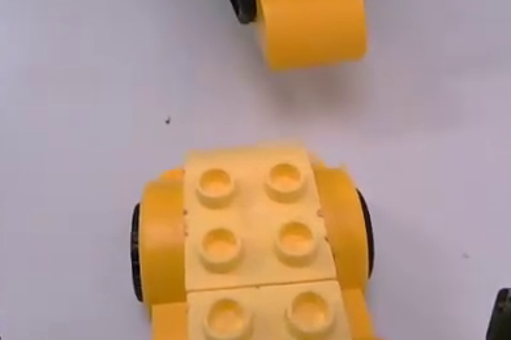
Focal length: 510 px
[request] To point directly at the studded yellow block at [309, 0], which way does the arm need to shift in the wrist camera view, upward or downward?
Options: up | down
[reply] up
[request] Relative to my gripper, is the black wheel at [136, 215] on the left or the right?
Options: left | right
[reply] left
[request] how far do I still have to push forward to be even with the black wheel at [136, 215]
Options: 1 cm | 4 cm | 7 cm | 2 cm
[reply] 4 cm
[request] You're trying to reach the studded yellow block at [309, 0]. Move left or right?
Options: right | left
[reply] right
